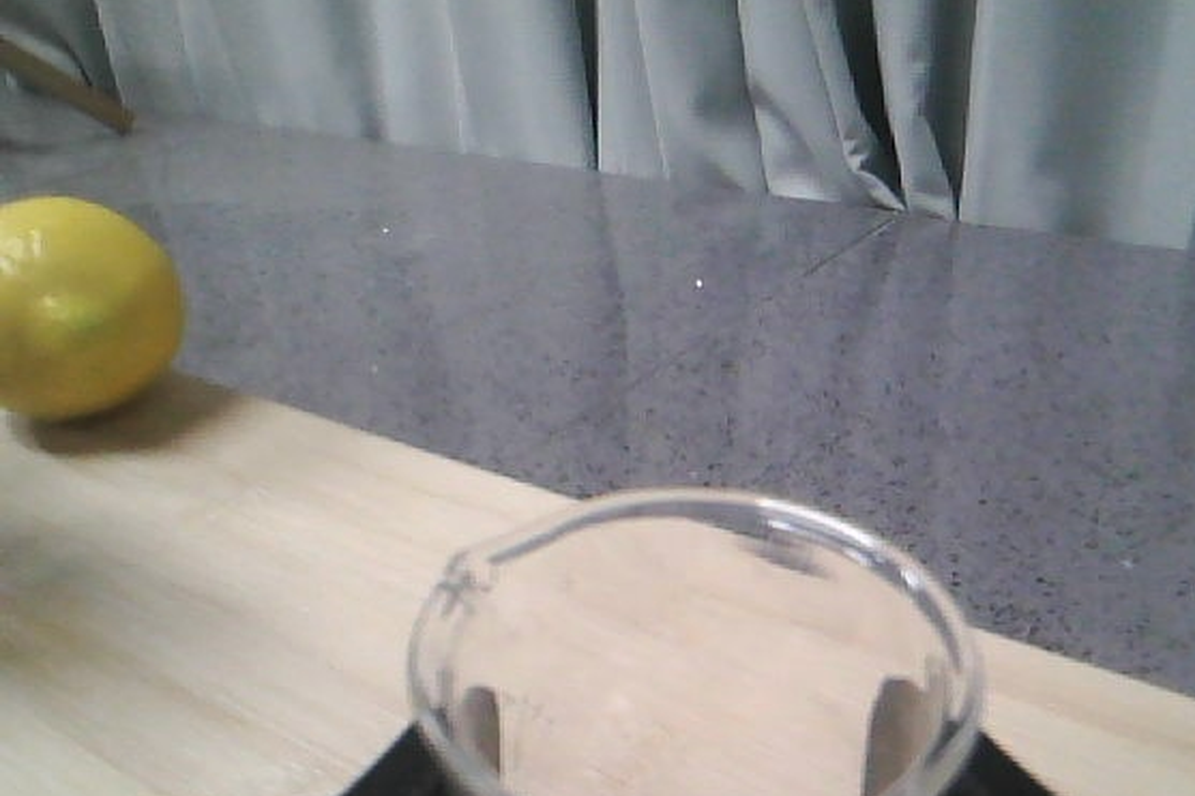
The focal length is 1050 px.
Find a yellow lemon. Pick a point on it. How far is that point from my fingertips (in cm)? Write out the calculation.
Where the fingertips would meet: pixel (700, 760), depth ≈ 11.7 cm
Yellow lemon: pixel (93, 314), depth ≈ 28.3 cm
Forward = object depth − fingertip depth = 28.3 − 11.7 = 16.6 cm
Right of the fingertips ≈ -16.1 cm
Down from the fingertips ≈ -7.5 cm
Distance = √(forward² + right² + down²) = √(16.6² + (-16.1)² + (-7.5)²) = 24.3 cm
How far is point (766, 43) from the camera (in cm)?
53.4
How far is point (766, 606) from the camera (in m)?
0.112
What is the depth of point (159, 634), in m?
0.229
